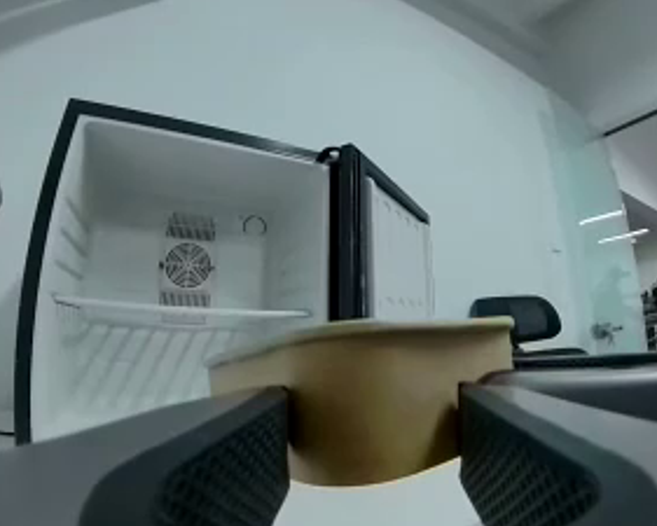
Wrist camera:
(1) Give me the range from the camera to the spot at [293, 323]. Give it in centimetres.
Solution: 60.5 centimetres.
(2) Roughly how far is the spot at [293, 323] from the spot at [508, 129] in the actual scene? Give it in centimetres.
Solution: Around 149.6 centimetres.
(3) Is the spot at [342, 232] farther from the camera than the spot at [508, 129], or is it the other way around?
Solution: The farther one is the spot at [508, 129].
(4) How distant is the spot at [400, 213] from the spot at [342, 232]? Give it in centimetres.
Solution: Close to 23.8 centimetres.
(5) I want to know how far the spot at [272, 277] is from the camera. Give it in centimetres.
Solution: That's 70.7 centimetres.
